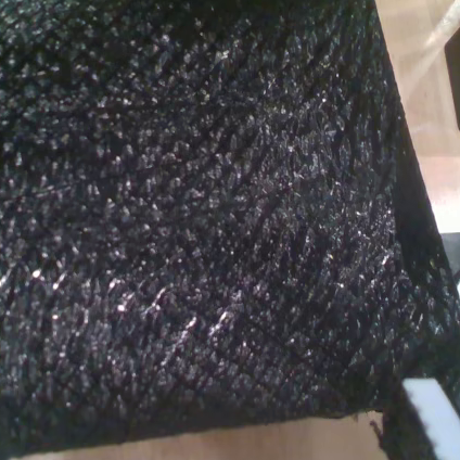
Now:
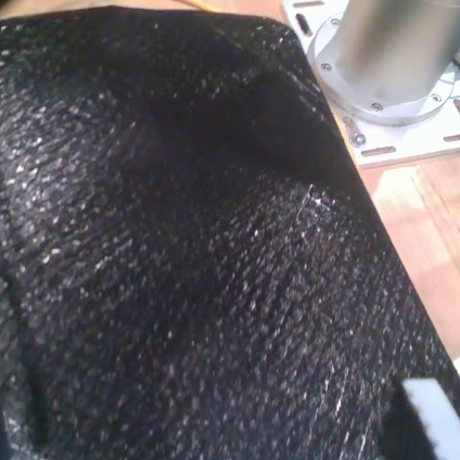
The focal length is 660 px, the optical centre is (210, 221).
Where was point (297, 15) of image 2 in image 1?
out of view
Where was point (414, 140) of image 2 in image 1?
out of view
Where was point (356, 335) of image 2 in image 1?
out of view
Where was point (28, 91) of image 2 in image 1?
out of view
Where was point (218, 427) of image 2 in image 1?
out of view
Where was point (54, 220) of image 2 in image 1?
out of view
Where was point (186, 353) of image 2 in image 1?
out of view
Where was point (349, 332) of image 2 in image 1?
out of view
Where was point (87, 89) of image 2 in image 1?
out of view
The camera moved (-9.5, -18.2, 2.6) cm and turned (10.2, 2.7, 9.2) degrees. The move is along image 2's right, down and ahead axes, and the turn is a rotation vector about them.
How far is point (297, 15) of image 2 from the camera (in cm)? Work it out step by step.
In image 1: out of view, so can't triangulate
Depth by eye ≈ 58.9 cm
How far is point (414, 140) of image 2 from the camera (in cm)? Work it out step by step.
In image 1: out of view, so can't triangulate
Depth by eye ≈ 53.5 cm
